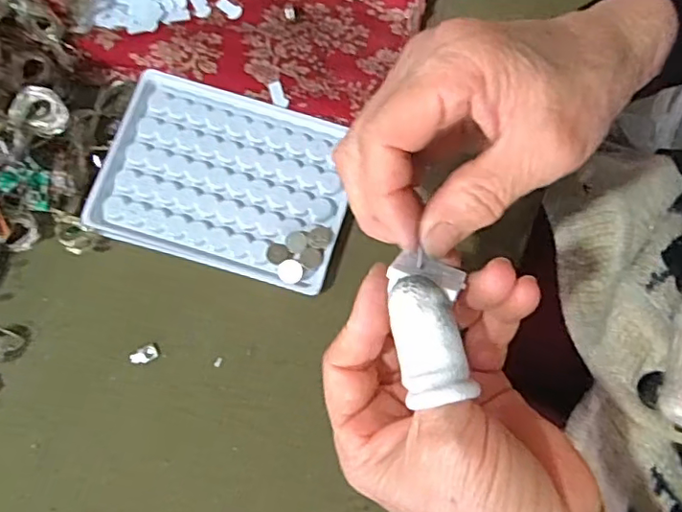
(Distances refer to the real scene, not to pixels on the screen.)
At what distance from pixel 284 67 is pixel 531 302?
0.666ft

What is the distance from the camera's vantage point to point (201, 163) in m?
0.31

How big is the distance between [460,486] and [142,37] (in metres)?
0.30

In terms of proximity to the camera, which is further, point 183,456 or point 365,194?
point 183,456

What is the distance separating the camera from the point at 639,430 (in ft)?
0.93

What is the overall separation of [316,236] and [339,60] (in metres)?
0.11

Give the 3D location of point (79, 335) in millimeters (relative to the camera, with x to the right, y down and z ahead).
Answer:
(-138, 42, 305)

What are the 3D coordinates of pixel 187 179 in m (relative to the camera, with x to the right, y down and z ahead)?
(-0.083, -0.041, 0.310)

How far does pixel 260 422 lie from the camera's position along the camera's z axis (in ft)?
0.94

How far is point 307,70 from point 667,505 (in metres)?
0.29

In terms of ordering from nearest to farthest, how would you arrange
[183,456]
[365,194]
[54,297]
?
[365,194]
[183,456]
[54,297]

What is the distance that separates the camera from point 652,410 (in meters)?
0.28

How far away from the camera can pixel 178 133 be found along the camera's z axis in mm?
316

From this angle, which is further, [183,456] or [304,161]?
[304,161]

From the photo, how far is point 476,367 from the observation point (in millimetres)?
242

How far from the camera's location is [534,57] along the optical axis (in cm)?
19.4

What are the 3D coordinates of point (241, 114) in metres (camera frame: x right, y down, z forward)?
(-0.055, -0.078, 0.319)

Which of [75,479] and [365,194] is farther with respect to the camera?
[75,479]

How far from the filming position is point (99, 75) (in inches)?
13.57

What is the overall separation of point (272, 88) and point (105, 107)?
0.327 ft

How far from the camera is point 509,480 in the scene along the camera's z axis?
0.19 metres

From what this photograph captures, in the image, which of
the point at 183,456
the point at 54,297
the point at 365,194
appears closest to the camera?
the point at 365,194

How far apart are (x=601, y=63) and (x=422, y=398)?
133 mm
